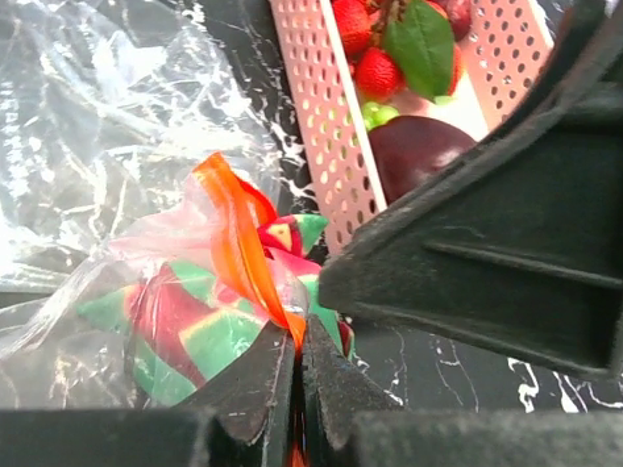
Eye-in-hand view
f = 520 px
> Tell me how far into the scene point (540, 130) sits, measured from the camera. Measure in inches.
4.6
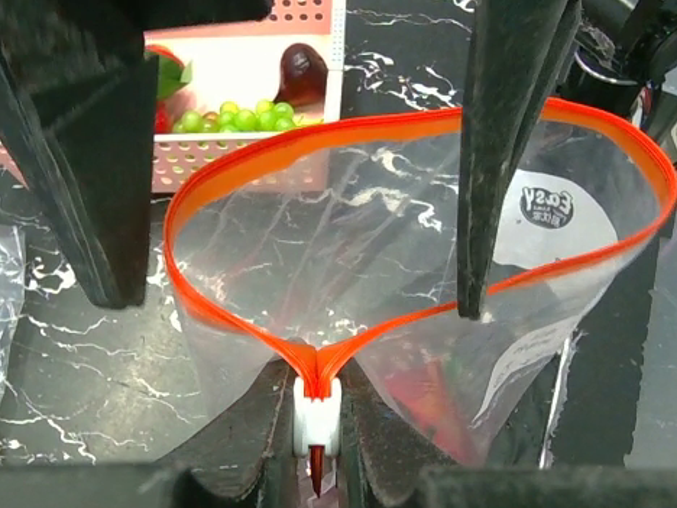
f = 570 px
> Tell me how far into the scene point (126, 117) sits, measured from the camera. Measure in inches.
5.6
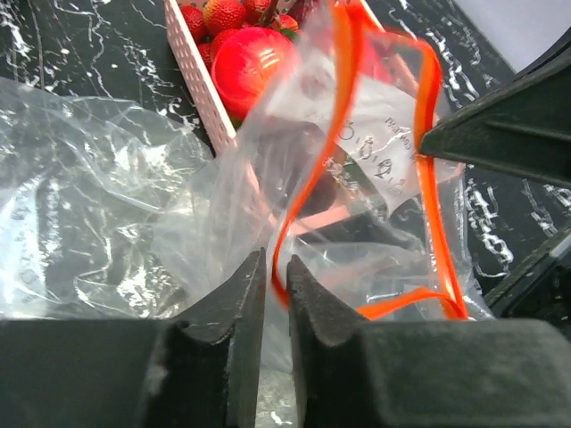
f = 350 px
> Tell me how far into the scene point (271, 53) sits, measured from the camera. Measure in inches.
10.6
